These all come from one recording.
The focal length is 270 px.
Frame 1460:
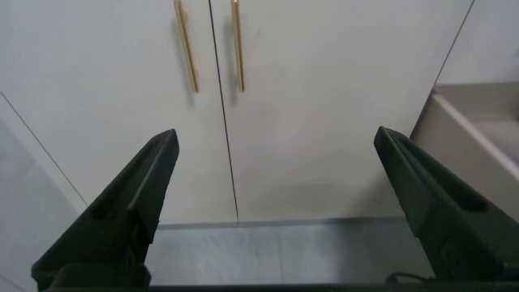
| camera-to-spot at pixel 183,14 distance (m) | 0.380 |
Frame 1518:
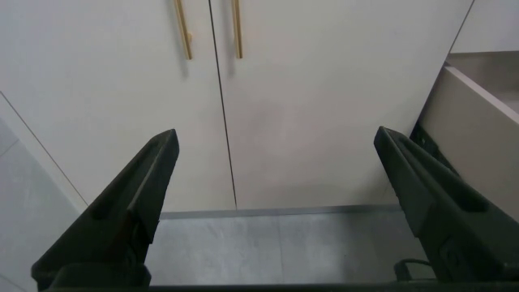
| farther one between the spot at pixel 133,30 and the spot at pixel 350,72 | spot at pixel 350,72 |
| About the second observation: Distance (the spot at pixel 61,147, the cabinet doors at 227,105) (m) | 0.381 |
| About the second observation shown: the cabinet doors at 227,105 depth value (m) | 0.523 |
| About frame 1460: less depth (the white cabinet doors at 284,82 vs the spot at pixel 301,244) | white cabinet doors at 284,82 |
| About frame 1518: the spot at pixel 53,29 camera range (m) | 0.407 |
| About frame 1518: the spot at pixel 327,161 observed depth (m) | 0.654 |
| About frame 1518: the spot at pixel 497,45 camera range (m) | 0.469 |
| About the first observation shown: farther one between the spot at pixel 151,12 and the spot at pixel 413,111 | spot at pixel 413,111 |
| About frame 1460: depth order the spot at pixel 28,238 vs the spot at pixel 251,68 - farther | spot at pixel 28,238 |
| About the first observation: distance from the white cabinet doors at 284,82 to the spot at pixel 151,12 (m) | 0.244 |
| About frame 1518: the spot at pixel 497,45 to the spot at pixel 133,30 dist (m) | 0.629 |
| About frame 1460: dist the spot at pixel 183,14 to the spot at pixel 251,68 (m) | 0.140 |
